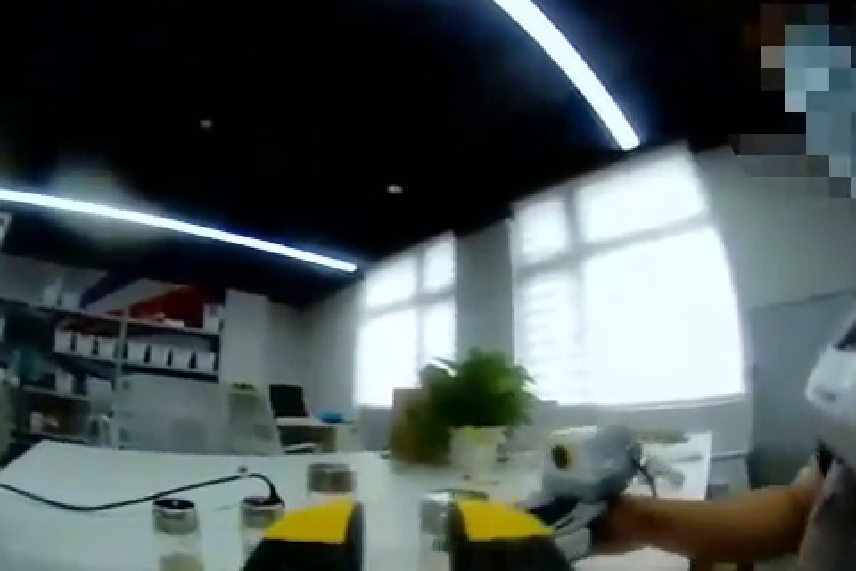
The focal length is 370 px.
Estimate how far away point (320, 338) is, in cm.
558.7
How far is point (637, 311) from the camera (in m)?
2.151
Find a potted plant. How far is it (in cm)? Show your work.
Location: (478, 397)
Opposite edges: (424, 372), (509, 431)
Apparent span = √((509 - 424)² + (431 - 372)²) = 103 px
True span ≈ 32.8 cm
Distance from the camera = focal length × true span / apparent span = 370 × 32.8 / 103 = 117.8 cm
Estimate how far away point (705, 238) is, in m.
1.770
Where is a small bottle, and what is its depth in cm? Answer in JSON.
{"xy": [173, 516], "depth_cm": 24.9}
